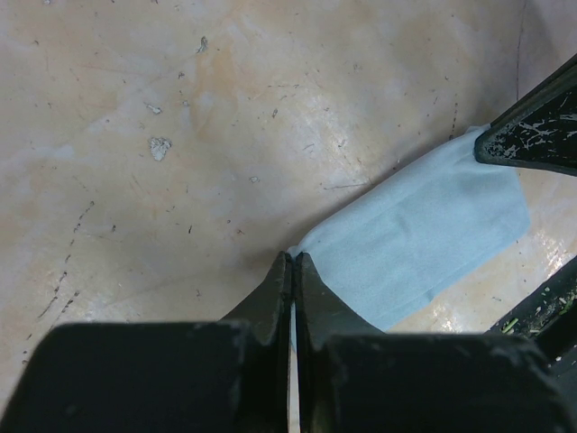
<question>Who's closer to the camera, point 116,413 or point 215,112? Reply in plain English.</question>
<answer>Checking point 116,413 against point 215,112, the one with less depth is point 116,413.</answer>
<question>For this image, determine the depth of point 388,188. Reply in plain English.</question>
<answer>The estimated depth of point 388,188 from the camera is 6.2 inches.</answer>
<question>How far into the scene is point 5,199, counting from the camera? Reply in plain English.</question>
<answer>The scene depth at point 5,199 is 5.0 inches.</answer>
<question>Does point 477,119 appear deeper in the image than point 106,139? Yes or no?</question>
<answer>yes</answer>
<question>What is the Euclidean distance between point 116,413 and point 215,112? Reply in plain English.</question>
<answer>Between point 116,413 and point 215,112, the distance is 5.0 inches.</answer>
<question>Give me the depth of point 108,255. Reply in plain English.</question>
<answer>From the viewpoint of this photo, point 108,255 is 5.4 inches away.</answer>
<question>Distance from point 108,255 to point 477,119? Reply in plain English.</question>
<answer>The Euclidean distance from point 477,119 to point 108,255 measures 6.9 inches.</answer>
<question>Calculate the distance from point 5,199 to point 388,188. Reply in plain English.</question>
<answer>Measured point to point, point 5,199 and point 388,188 are 5.9 inches apart.</answer>
